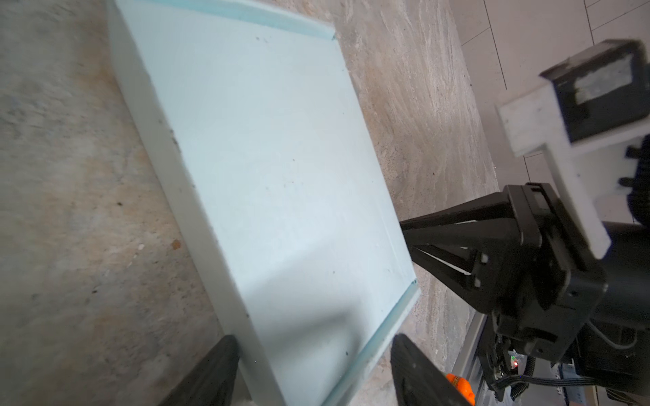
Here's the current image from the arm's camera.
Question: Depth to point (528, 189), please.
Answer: about 0.164 m

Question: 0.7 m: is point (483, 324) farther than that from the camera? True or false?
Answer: false

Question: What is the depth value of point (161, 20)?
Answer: about 0.071 m

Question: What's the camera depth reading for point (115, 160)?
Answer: about 0.090 m

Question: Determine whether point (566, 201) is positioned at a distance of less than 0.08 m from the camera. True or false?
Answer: false

